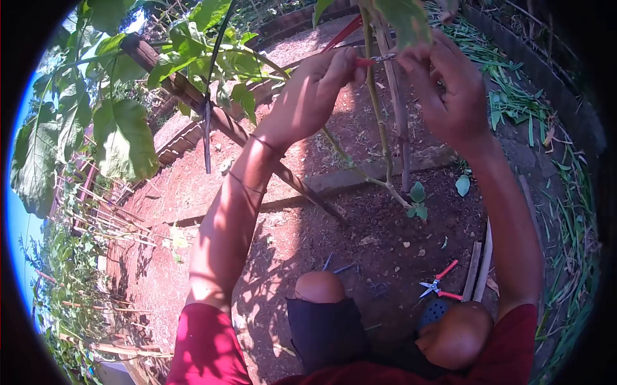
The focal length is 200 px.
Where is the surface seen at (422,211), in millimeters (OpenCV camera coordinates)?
(290, 36, 460)

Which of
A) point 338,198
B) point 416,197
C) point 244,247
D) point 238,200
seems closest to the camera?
point 238,200

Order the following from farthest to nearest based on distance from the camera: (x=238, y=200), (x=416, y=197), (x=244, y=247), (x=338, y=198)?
1. (x=338, y=198)
2. (x=416, y=197)
3. (x=244, y=247)
4. (x=238, y=200)

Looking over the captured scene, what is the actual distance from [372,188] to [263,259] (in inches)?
22.73

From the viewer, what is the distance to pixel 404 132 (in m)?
0.391

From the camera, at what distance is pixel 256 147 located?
0.194 m

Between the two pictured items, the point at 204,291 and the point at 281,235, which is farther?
the point at 281,235

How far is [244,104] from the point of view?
0.370 m

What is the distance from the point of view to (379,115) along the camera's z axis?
0.306m

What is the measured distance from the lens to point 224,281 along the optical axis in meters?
0.248

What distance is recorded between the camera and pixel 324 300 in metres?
0.364

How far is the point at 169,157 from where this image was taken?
1.860 m

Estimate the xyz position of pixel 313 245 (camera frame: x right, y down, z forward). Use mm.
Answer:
(10, 196, 801)

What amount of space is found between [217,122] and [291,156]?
34.38 inches

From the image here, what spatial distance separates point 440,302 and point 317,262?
19.96 inches

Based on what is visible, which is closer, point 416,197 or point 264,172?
point 264,172

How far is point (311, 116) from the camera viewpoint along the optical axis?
0.586 feet

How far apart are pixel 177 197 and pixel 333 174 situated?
163.5cm

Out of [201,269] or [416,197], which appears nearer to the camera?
[201,269]

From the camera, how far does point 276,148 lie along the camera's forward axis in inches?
7.93

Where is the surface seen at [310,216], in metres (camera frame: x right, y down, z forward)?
(-0.006, 0.081, 0.848)

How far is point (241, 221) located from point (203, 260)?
8.0cm

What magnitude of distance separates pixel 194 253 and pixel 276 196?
642 millimetres
